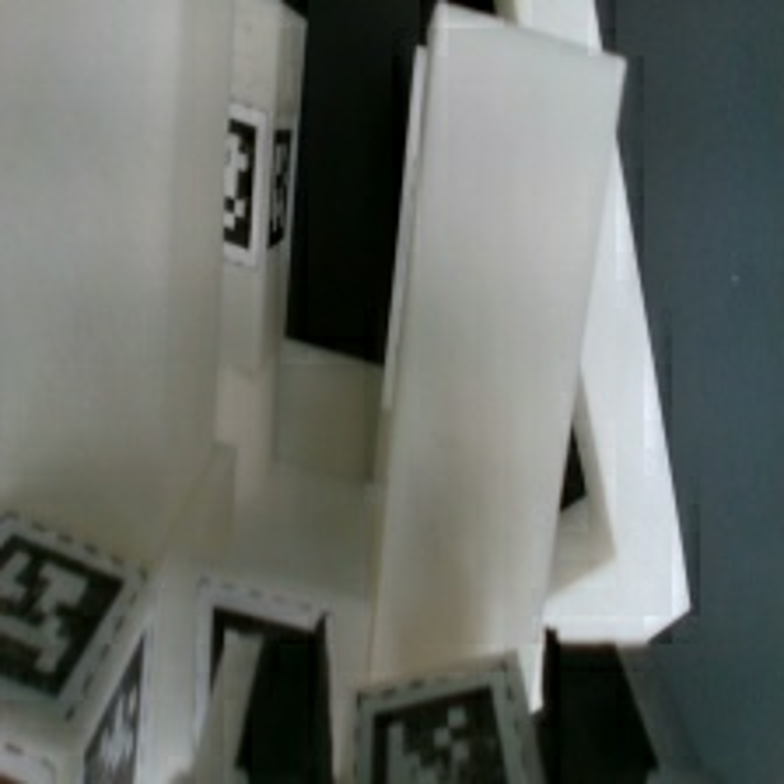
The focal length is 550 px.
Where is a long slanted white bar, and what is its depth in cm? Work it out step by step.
Location: (509, 201)
Edge pixels: (405, 340), (579, 359)
Size in the image = √((579 - 405)² + (359 - 340)²) = 175 px
True size ≈ 2.8 cm
Distance = focal length × true size / size in the image = 550 × 2.8 / 175 = 8.8 cm
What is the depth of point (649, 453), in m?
0.17
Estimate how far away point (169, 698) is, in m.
0.10
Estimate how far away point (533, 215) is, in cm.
8.7
